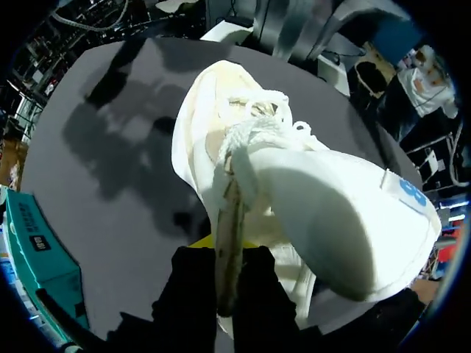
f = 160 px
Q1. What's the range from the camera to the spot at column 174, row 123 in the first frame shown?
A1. 9.1 inches

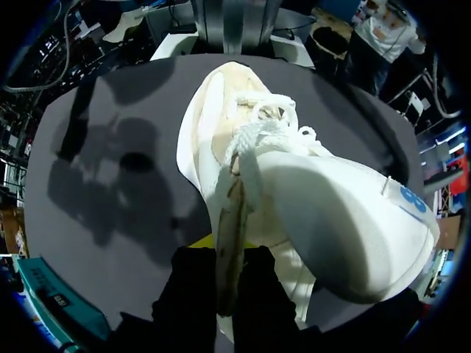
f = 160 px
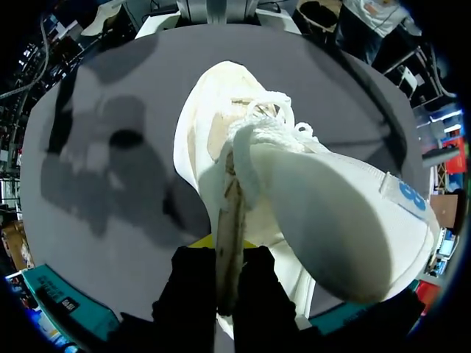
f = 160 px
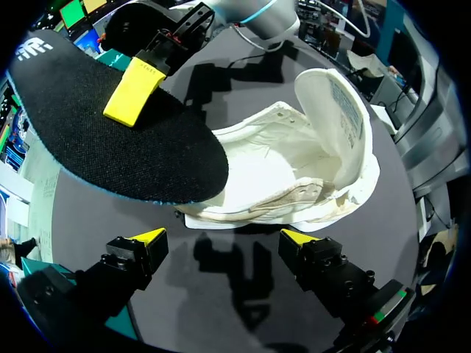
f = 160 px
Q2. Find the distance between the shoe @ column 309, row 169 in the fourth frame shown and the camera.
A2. 7.1 inches

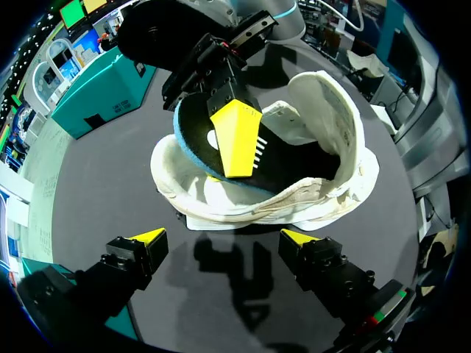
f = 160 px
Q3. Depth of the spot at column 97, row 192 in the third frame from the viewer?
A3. 7.1 inches

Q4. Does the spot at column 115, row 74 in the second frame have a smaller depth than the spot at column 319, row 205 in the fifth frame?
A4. nope

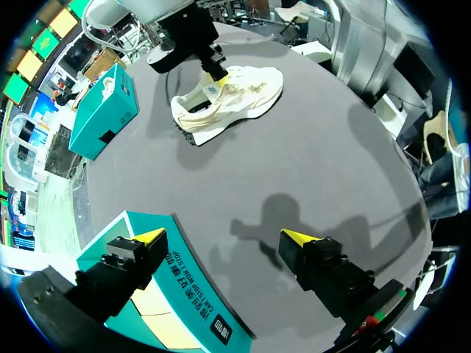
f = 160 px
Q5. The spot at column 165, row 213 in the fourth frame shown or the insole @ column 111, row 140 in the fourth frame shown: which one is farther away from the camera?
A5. the spot at column 165, row 213 in the fourth frame shown

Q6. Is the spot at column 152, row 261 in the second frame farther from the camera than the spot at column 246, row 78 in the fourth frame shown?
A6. nope

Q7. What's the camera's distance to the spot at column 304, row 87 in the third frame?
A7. 8.0 inches

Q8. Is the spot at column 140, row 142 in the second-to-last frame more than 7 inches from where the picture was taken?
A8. yep

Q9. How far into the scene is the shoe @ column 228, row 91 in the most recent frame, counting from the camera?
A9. 10.7 inches

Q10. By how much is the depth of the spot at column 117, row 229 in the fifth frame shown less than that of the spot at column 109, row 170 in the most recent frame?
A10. 8.8 inches

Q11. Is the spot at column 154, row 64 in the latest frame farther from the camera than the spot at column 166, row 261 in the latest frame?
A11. nope

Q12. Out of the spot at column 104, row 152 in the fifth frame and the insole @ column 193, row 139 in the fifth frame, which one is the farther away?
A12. the spot at column 104, row 152 in the fifth frame

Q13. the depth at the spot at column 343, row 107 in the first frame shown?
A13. 10.3 inches

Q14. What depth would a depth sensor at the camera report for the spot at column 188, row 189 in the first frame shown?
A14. 8.5 inches

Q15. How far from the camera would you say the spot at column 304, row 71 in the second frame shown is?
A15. 10.4 inches

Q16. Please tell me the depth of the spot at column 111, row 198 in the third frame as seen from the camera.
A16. 7.1 inches

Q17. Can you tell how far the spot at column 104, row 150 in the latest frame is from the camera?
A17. 18.2 inches

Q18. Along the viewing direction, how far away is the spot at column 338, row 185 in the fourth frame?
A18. 3.8 inches

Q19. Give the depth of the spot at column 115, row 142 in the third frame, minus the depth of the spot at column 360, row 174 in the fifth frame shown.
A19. 2.3 inches

